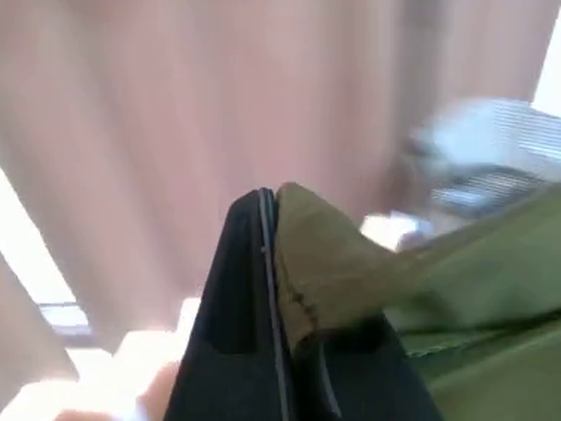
I want the one farther from the camera, the spot at (14, 76) or the spot at (31, 299).
Answer: The spot at (31, 299)
Which of the two, the spot at (256, 119) or the spot at (170, 30), is further from the camera?
Answer: The spot at (256, 119)
What distance separates the spot at (351, 177) from the camera? No need to be exact.
Answer: 1144 mm
How much distance lies between the spot at (170, 30) and the spot at (170, 177), point to point? No need to be exact.
Answer: 265 mm
What's the z-distance of the spot at (459, 115) from the camera? No need to be exact.
Answer: 1000 mm
